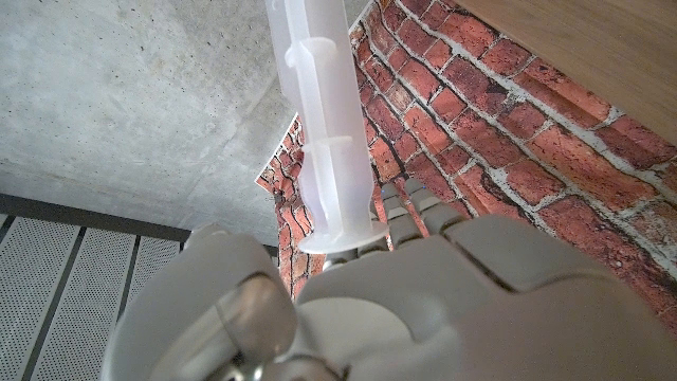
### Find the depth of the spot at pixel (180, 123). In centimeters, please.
Maybe 92.3 centimeters.

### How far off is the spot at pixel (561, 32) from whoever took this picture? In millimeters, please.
It's 375 millimeters away.

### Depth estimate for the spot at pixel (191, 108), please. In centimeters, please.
It's roughly 89.4 centimeters from the lens.

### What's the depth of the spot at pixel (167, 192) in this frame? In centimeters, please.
About 115.6 centimeters.

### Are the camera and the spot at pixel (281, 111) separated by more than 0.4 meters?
yes

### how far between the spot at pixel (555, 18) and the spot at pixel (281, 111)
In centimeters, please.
Around 85.0 centimeters, point to point.

